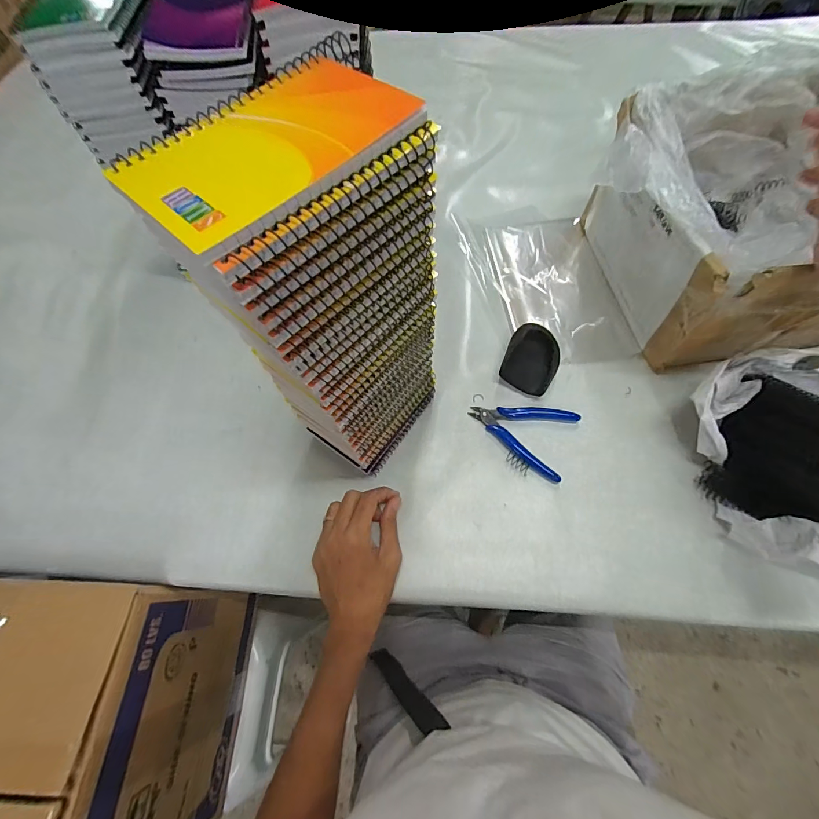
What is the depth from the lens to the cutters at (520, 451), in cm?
42.8
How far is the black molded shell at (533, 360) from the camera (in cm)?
45.8
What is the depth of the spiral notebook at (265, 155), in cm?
17.4
